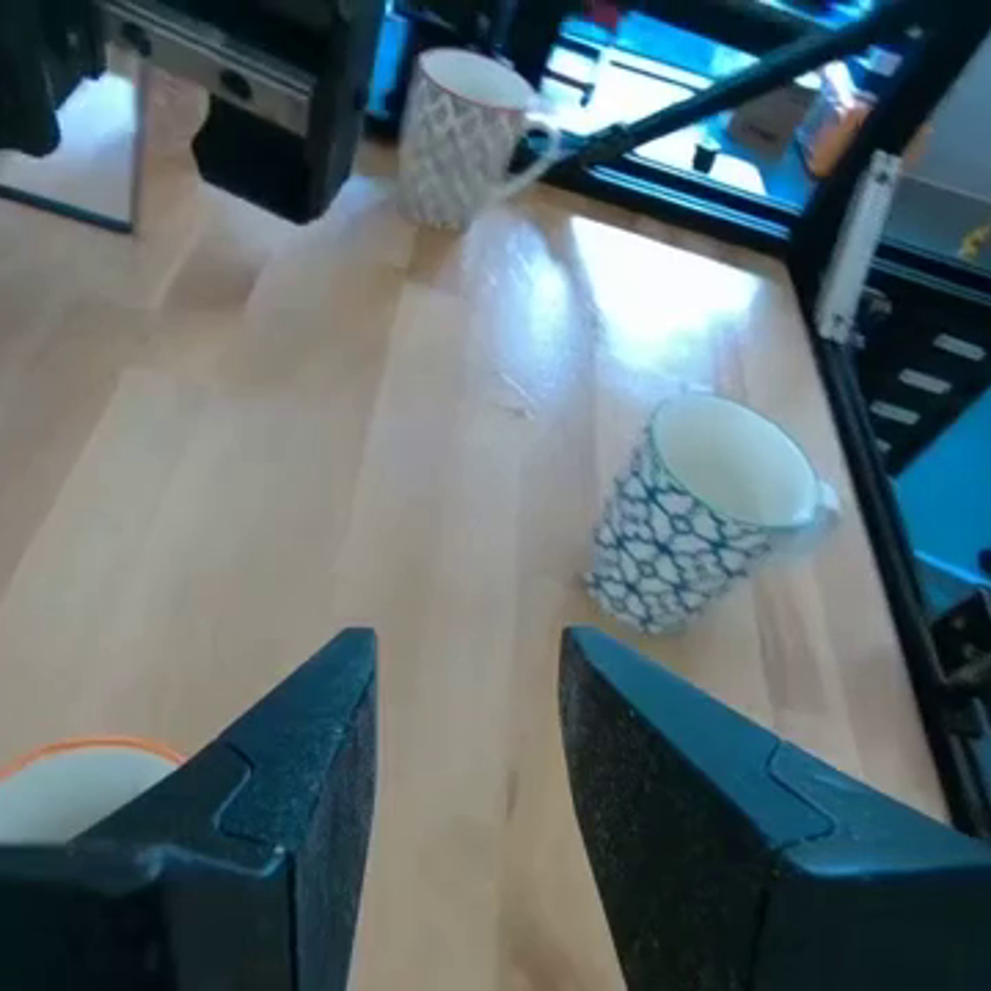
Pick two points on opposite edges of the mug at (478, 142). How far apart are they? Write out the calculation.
True size ≈ 11.7 cm
Edge pixels: (462, 227), (495, 62)
Apparent size = √((495 − 462)² + (227 − 62)²) = 168 px
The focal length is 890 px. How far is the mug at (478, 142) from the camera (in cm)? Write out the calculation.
Depth = focal length × true size / apparent size = 890 × 11.7 / 168 = 62.0 cm
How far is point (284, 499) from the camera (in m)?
0.471
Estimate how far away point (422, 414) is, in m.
0.543
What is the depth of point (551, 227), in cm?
73.5
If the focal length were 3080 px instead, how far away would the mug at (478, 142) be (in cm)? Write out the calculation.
Depth = focal length × true size / apparent size = 3080 × 11.7 / 168 = 214.5 cm
